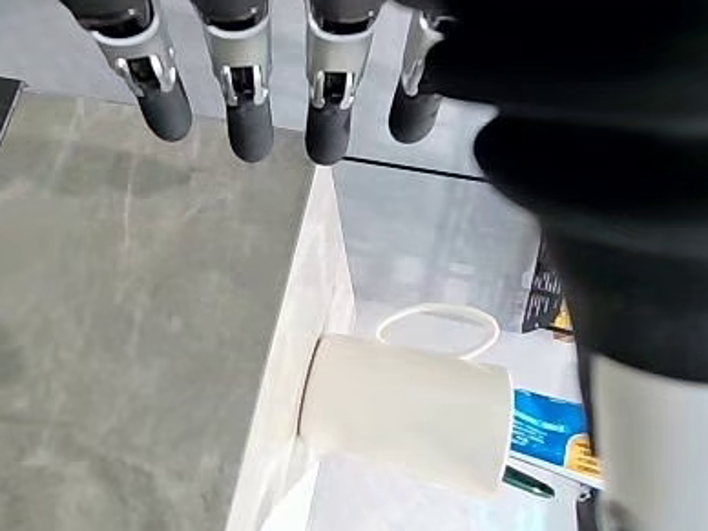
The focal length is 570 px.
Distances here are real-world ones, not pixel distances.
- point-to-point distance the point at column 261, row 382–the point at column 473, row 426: 168 mm
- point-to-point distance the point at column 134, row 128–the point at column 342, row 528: 555 mm
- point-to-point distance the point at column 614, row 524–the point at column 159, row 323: 186 mm
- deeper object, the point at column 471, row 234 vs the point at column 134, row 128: The point at column 471, row 234
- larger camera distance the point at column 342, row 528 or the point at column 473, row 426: The point at column 342, row 528
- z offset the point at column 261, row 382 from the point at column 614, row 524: 109 mm
